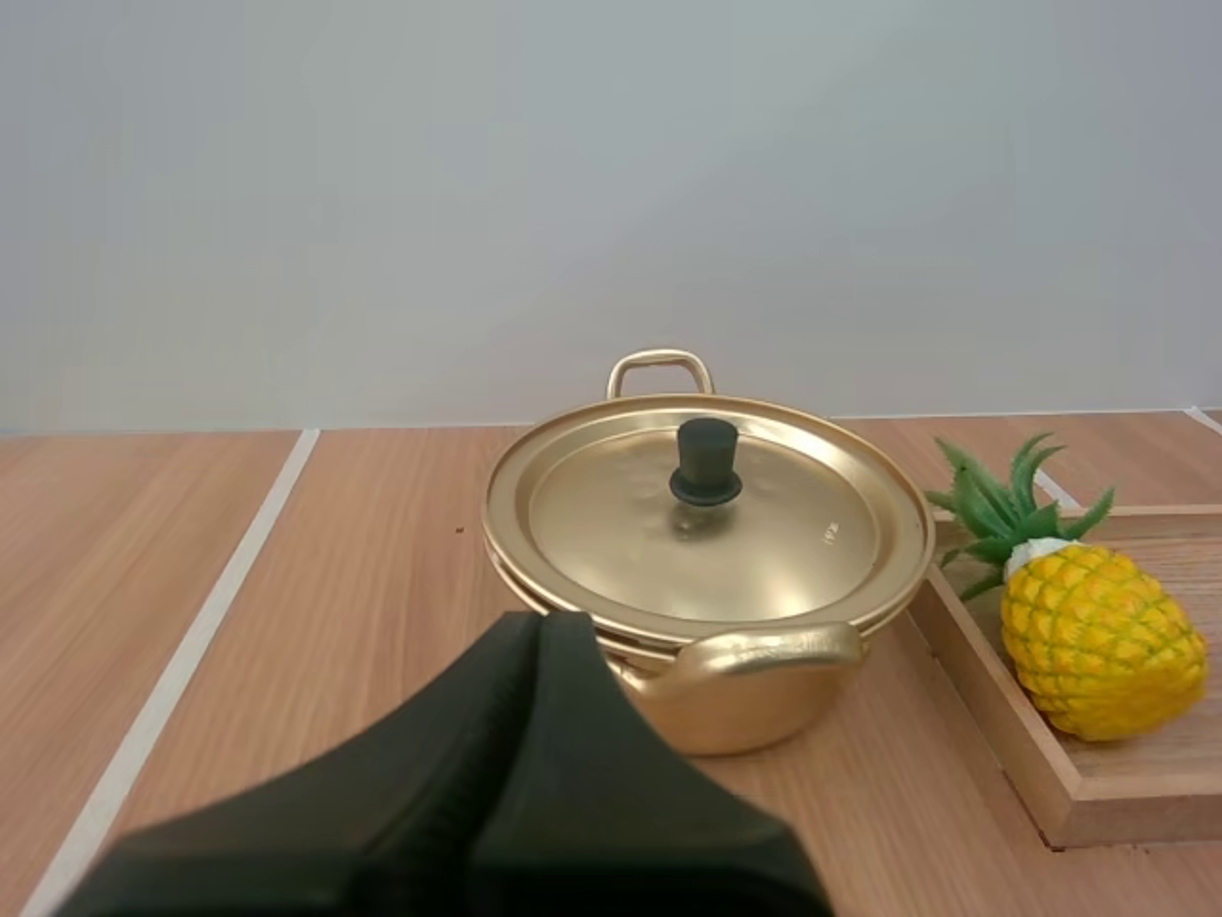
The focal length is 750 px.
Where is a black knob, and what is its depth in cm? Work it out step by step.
Position in the image: (701, 482)
Edge pixels: (706, 419), (706, 505)
Span in pixels = 505 - 419 = 86 px
True span ≈ 3.3 cm
Depth = focal length × true span / span in pixels = 750 × 3.3 / 86 = 28.8 cm
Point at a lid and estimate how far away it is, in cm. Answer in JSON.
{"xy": [676, 516], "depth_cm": 27.3}
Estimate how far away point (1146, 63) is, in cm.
40.2
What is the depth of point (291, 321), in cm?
44.5
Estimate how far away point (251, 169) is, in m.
0.397
